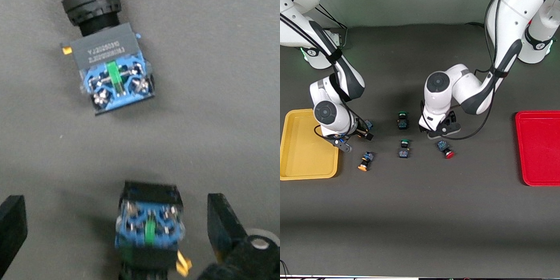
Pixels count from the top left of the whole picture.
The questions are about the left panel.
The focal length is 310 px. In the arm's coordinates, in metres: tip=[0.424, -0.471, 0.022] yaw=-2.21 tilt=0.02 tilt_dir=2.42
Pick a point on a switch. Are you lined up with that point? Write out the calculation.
Switch: pixel (150, 226)
Going straight down, the gripper lands at: (118, 210)
Offset right in the image ≈ 0.017 m
Offset up in the image ≈ -0.006 m
Image right, in the arm's axes = (cos(yaw), sin(yaw)) = (cos(-2.21), sin(-2.21)) = (-0.597, -0.803)
Image up, in the arm's axes = (-sin(yaw), cos(yaw)) = (0.803, -0.597)
Move = offset right · image right + offset up · image up = 0.017 · (-0.597, -0.803) + (-0.006) · (0.803, -0.597) = (-0.015, -0.010) m
New position = tip + move = (0.424, -0.471) + (-0.015, -0.010) = (0.409, -0.481) m
Length of the move = √((-0.015)² + (-0.010)²) = 0.018 m
Lined up (within 0.02 m)? 0.018 < 0.02, so yes
